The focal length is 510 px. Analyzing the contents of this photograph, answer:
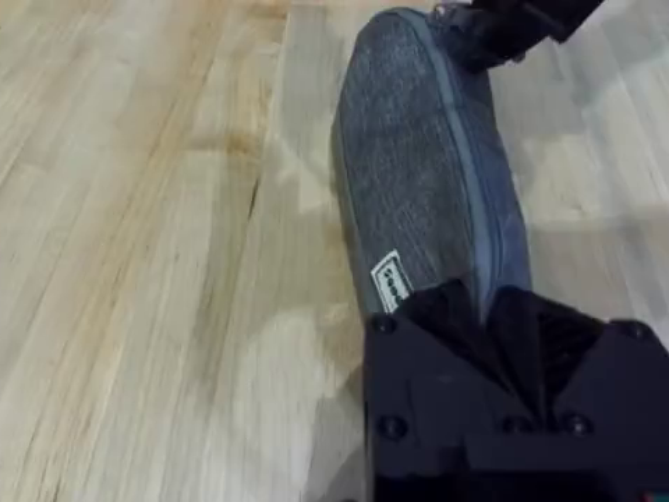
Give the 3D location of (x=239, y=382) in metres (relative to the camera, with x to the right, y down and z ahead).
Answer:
(-0.045, 0.063, 0.243)

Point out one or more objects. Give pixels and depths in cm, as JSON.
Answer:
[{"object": "small white label", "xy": [388, 283], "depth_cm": 23.1}]

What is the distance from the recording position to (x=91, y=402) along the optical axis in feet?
0.758

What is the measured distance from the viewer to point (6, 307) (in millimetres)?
252

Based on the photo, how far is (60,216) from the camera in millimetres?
283

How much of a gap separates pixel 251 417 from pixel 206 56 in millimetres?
262

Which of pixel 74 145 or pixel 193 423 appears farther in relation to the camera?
pixel 74 145

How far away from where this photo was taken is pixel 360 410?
9.49 inches

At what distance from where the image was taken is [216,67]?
0.366 metres

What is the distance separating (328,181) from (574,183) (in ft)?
0.560

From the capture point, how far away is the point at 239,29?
393 mm

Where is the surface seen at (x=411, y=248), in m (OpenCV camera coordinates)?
(0.034, -0.001, 0.223)

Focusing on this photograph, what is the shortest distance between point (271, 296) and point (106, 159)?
13.5 centimetres

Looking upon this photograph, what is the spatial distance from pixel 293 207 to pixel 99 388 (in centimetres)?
13.9

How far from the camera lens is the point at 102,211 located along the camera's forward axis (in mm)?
288

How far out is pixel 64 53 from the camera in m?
0.357

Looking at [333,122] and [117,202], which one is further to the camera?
[333,122]

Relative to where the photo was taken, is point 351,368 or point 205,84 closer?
point 351,368
